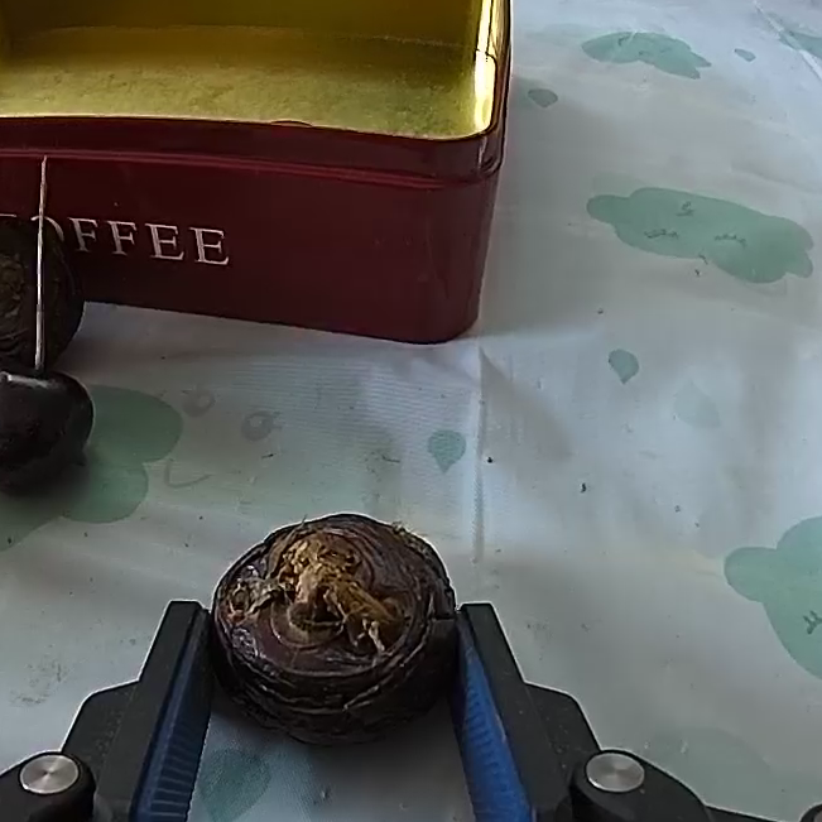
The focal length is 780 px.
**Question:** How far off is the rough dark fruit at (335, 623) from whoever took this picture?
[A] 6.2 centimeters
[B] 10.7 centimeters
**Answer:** B

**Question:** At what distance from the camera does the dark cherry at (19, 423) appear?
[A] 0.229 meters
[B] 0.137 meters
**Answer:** B

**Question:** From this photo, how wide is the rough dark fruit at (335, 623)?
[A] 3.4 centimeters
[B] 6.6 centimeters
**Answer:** A

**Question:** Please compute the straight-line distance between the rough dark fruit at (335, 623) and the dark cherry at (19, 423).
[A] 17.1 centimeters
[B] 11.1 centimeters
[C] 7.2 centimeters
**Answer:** C

